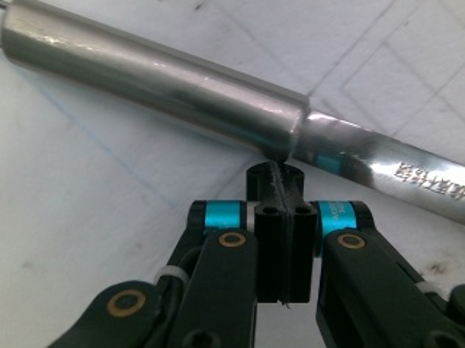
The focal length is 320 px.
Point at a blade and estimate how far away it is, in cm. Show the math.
Position in the image: (462, 193)
Opposite edges: (419, 206), (437, 157)
Apparent size = sqrt((437 - 419)**2 + (206 - 157)**2) = 52 px
True size ~ 1.7 cm
Depth = focal length * true size / apparent size = 320 * 1.7 / 52 = 10.5 cm
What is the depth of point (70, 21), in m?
0.103
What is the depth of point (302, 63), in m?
0.106
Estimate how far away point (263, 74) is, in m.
0.108
